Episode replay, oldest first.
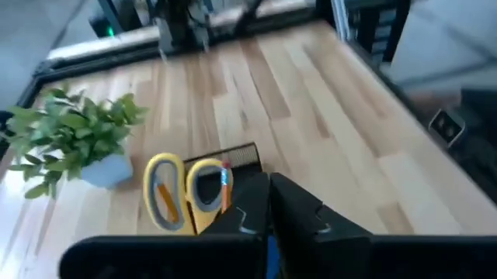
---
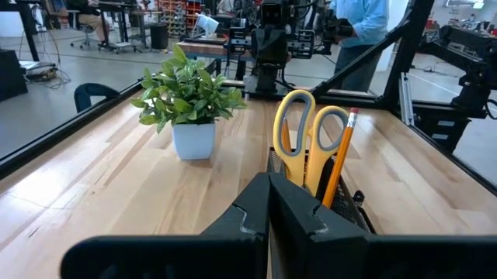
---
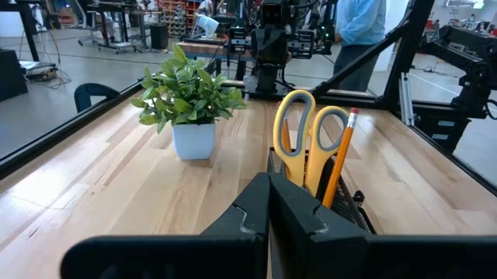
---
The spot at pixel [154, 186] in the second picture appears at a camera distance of 0.350 m.
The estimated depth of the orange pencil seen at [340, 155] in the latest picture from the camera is 0.233 m.
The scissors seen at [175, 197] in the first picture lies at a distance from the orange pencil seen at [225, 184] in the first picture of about 0.046 m.
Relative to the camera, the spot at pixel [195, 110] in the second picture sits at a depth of 0.341 m.
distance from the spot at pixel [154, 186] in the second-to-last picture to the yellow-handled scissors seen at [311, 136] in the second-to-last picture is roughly 0.231 m
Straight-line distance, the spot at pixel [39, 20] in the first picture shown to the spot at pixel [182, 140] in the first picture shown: 4.254 m.
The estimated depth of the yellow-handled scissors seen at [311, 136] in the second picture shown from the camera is 0.239 m.
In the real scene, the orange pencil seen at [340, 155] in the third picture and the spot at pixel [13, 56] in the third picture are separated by 3.888 m, point to point.
